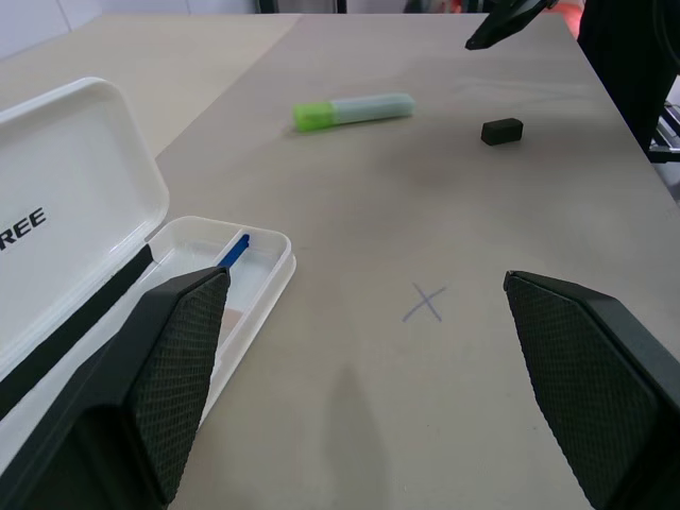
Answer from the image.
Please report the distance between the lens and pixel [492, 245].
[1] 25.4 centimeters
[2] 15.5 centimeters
1
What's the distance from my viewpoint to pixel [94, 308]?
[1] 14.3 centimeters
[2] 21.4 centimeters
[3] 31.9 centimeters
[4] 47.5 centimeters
2
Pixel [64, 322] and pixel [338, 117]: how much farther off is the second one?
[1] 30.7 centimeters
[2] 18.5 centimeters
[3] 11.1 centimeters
2
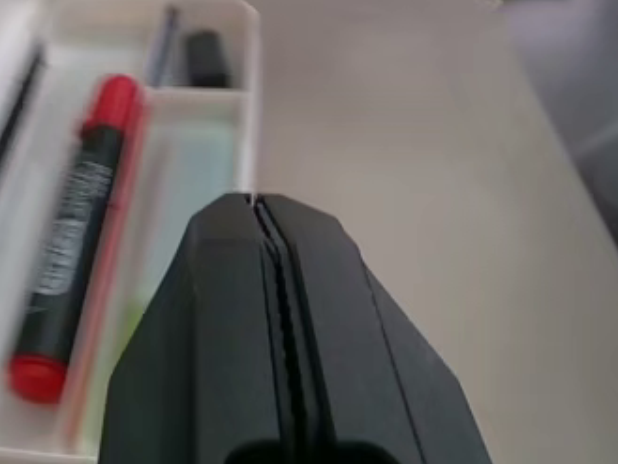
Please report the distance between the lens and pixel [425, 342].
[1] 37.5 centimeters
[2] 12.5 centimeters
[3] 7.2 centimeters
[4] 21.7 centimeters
3
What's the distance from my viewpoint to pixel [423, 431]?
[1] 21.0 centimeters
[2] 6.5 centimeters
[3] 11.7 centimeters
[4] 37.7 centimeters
2
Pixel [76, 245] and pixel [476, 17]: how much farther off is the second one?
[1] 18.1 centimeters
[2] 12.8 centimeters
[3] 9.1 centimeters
2
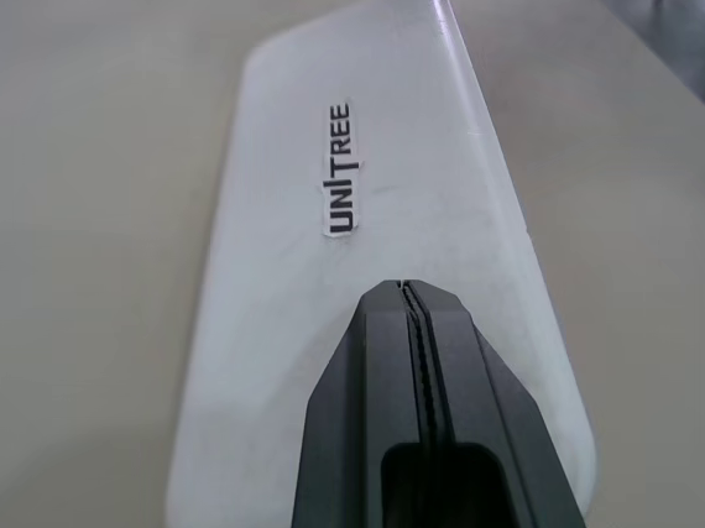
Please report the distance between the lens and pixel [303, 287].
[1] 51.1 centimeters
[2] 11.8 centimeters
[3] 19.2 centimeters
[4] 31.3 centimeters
2
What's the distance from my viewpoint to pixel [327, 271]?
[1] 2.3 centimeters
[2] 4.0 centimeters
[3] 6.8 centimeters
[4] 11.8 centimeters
4
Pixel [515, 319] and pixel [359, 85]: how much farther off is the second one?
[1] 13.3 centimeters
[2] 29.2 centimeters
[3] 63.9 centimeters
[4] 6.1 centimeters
4
